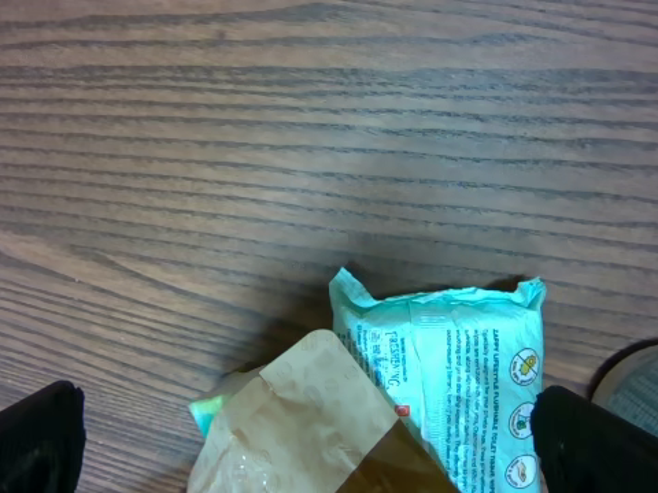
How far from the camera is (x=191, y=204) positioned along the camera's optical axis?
0.187m

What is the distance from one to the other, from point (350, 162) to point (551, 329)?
0.335ft

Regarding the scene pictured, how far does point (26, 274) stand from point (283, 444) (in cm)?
14.6

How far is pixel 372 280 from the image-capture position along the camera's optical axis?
0.180 meters

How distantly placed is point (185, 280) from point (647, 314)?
0.603 ft

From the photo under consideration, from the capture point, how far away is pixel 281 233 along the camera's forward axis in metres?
0.183

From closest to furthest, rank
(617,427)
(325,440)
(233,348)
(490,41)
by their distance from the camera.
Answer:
(617,427) < (325,440) < (490,41) < (233,348)

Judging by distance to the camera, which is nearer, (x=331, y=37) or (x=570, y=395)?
(x=570, y=395)

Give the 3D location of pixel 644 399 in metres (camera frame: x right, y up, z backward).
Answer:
(0.102, -0.049, -0.144)

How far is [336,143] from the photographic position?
0.178 metres

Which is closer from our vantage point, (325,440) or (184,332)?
(325,440)

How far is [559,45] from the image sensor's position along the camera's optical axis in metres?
0.165

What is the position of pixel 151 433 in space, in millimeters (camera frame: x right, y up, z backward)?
(-80, -84, -198)

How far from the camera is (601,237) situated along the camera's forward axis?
0.168m

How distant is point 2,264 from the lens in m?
0.201

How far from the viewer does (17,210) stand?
19.8cm

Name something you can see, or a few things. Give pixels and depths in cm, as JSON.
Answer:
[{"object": "brown bag", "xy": [300, 425], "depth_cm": 14.3}, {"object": "teal packet", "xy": [464, 358], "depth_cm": 14.8}]

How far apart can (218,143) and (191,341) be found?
0.086 meters
